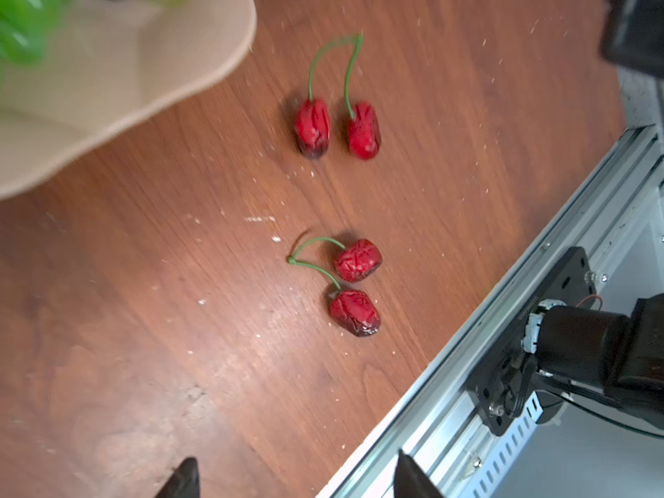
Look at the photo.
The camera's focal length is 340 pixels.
distance camera to point (256, 222) - 20.6 centimetres
distance camera to the metal rail seen at (427, 435) - 29.2 centimetres
distance camera to point (230, 143) - 19.7 centimetres
